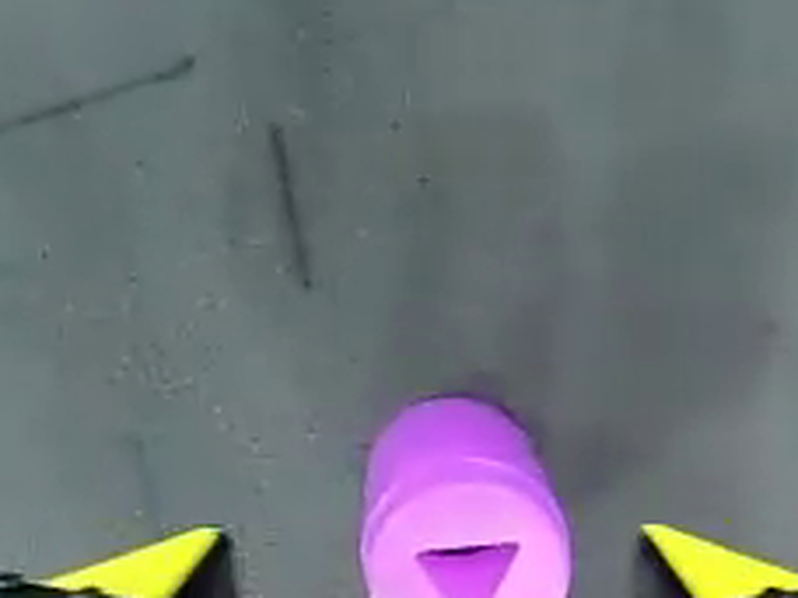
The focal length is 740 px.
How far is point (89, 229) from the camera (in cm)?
14.6
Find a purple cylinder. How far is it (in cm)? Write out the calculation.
Position in the image: (467, 529)
Opposite edges: (365, 529), (565, 529)
Apparent size = 565 - 365 = 200 px
Real size ~ 2.8 cm
Distance = focal length * real size / apparent size = 740 * 2.8 / 200 = 10.4 cm
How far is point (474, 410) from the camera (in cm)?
14.3
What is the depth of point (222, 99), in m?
0.15
